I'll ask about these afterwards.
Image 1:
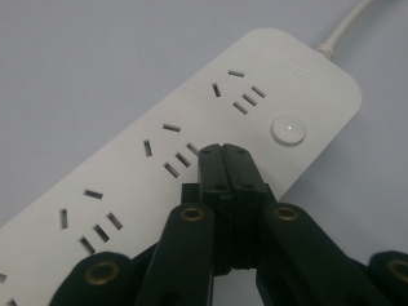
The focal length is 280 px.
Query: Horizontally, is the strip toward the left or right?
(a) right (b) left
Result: b
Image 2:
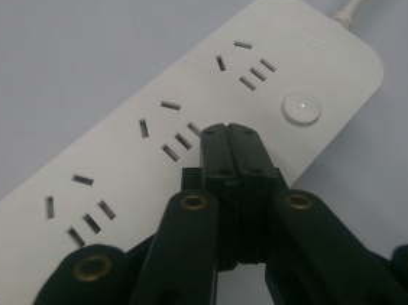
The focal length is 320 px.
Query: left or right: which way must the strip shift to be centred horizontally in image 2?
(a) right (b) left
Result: a
